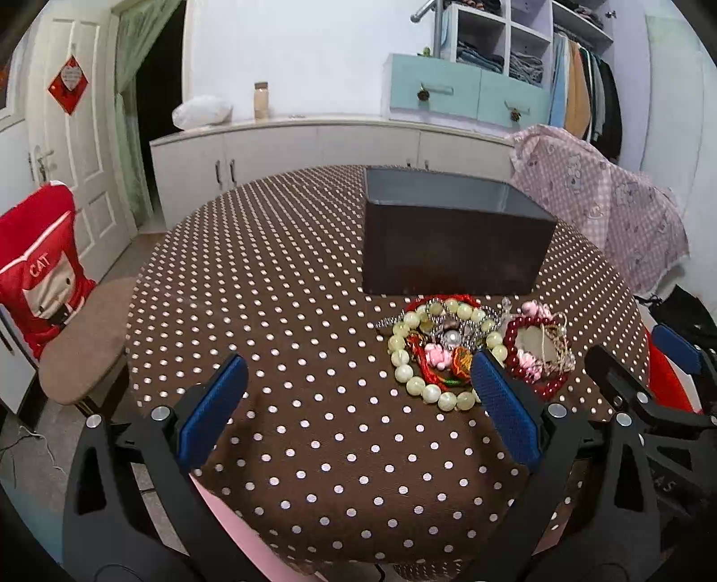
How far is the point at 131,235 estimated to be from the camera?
1.591 meters

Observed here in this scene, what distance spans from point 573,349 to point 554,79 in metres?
1.294

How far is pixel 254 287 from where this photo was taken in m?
0.210

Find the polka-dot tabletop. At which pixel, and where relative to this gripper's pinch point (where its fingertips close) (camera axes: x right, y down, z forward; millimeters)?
(291,287), offset (-53, -27, 80)

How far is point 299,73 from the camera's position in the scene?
111.0 cm

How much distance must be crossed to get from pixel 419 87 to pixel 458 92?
0.540 ft

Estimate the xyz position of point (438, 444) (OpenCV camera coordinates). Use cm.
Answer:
(3.6, 7.9, 10.9)

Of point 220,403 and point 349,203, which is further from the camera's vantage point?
point 349,203

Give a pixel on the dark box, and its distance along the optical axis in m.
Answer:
(453, 237), 0.173 m

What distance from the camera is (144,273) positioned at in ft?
0.763

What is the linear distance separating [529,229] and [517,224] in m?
0.012

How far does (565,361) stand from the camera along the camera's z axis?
0.135 m

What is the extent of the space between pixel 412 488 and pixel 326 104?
1501mm

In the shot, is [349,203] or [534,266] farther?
[349,203]

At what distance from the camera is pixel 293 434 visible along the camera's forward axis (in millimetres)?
114

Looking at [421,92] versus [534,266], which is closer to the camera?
[534,266]

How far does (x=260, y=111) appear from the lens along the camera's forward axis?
1117 mm

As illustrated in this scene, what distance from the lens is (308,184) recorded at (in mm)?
439

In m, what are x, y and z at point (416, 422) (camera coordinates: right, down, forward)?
(0.027, 0.071, 0.120)

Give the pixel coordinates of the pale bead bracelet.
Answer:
(412, 358)
